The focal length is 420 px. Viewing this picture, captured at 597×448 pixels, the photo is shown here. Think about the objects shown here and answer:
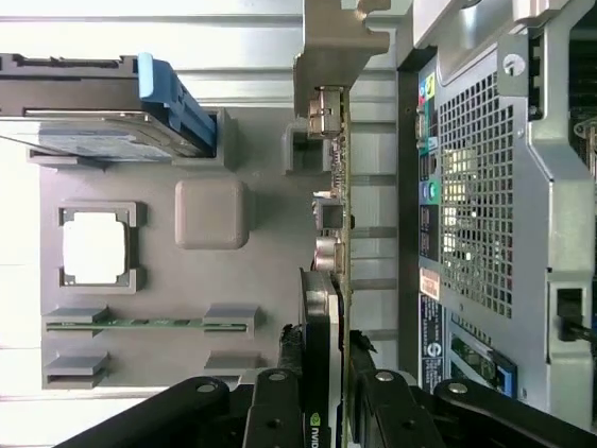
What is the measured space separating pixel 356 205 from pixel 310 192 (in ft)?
0.121

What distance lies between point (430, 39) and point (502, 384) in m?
0.194

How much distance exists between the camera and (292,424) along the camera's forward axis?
8.3 centimetres

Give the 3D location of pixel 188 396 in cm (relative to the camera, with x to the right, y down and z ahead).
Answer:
(-2.5, 3.9, 9.6)

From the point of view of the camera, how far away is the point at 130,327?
0.286 meters

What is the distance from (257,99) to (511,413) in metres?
0.273

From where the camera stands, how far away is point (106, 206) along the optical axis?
0.299 metres

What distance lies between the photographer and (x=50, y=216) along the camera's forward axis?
12.10 inches

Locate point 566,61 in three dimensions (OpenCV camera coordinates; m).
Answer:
(0.108, -0.066, 0.165)

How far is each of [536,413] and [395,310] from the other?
0.234m

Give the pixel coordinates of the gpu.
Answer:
(334, 171)

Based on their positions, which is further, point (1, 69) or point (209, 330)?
point (209, 330)

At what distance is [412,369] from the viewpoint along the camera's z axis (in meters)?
0.309

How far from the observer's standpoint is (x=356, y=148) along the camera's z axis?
0.318 meters

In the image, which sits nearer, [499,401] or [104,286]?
[499,401]

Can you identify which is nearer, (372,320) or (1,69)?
(1,69)

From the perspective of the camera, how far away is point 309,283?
150 mm

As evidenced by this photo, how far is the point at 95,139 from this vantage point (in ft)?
0.693
